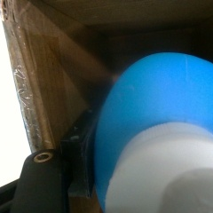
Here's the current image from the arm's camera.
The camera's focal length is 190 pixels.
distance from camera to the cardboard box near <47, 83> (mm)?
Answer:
about 80 millimetres
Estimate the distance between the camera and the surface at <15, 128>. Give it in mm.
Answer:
about 288 millimetres
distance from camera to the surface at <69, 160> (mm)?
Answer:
about 74 millimetres
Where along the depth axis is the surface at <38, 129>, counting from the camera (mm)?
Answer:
about 74 millimetres
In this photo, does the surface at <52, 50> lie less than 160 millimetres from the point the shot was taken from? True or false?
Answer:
true
